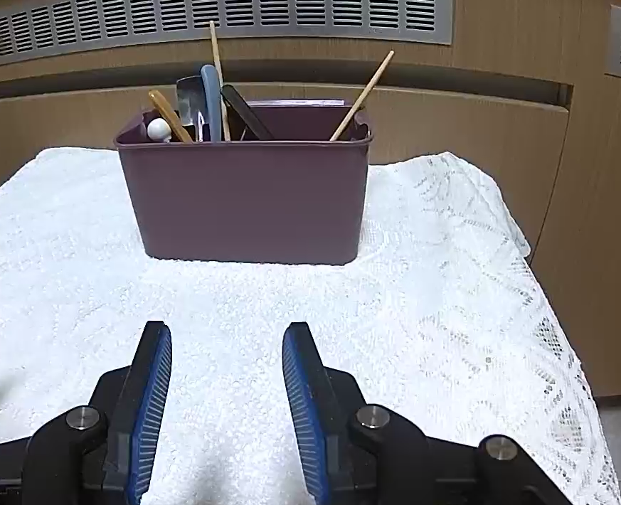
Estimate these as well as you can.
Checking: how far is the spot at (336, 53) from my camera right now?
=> 42.2 cm or so.
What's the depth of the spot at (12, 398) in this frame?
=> Close to 22.6 cm.
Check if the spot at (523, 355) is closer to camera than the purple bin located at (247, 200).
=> Yes.
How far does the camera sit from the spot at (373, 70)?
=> 43.5 cm or so.
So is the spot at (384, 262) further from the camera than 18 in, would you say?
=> No.
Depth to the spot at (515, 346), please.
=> Roughly 26.4 cm.
